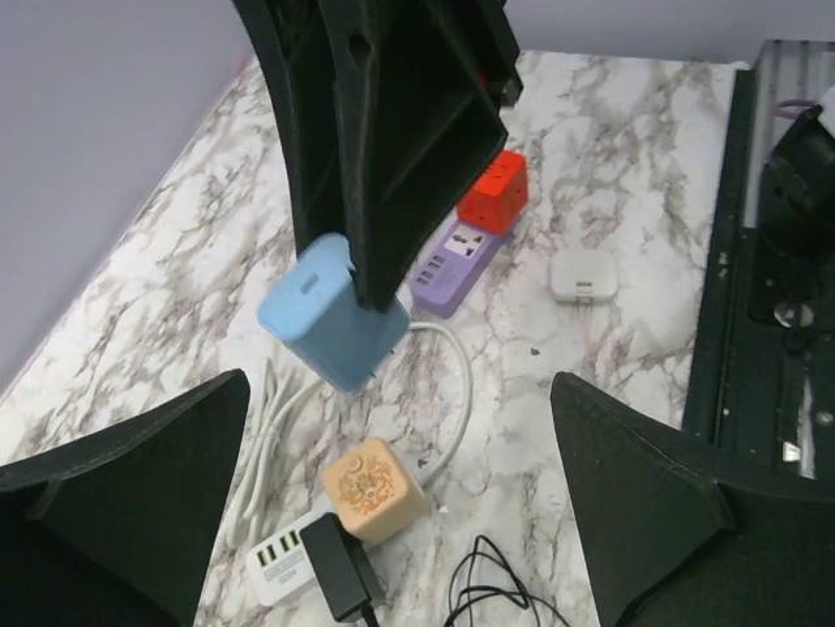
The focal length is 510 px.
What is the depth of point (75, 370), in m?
0.593
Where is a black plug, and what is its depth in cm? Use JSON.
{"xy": [349, 584], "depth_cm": 36.5}
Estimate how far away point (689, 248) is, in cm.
52.8
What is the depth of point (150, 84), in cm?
68.9
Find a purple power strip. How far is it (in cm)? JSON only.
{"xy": [450, 271], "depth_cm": 53.0}
